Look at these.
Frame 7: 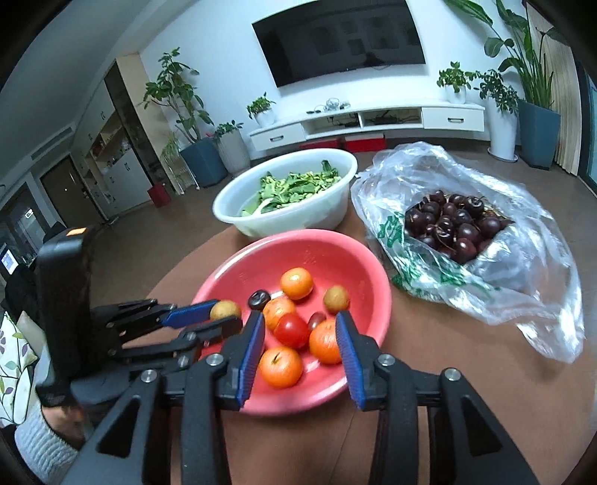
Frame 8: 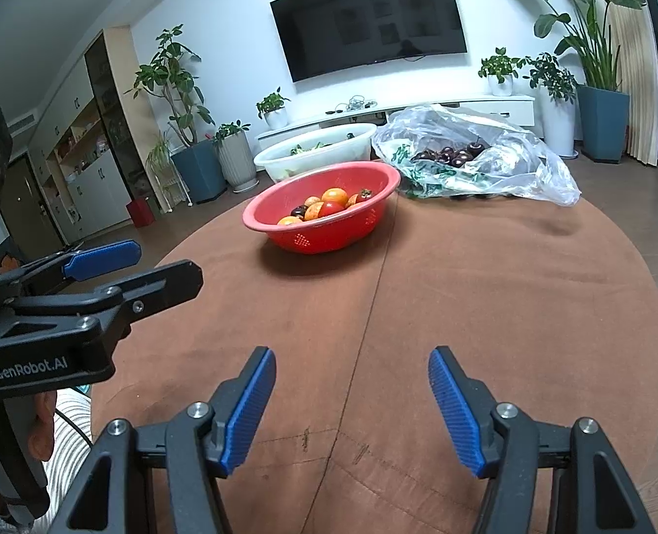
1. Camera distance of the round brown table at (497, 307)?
roughly 20.5 cm
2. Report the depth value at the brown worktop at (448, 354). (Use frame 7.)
roughly 16.1 cm
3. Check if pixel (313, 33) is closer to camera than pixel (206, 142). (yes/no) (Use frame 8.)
yes
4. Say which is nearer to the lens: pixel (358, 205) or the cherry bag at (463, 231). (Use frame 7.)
the cherry bag at (463, 231)
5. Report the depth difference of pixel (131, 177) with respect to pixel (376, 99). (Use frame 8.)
roughly 70.2 cm
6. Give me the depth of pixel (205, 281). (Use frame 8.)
roughly 36.6 cm
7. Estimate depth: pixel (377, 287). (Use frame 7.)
roughly 17.5 cm
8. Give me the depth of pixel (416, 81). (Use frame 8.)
roughly 184.6 cm
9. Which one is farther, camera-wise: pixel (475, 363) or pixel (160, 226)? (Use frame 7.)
pixel (160, 226)
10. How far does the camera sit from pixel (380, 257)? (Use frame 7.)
roughly 24.2 cm
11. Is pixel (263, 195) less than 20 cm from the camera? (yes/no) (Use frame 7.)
no
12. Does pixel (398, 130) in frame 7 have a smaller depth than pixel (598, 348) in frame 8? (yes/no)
no
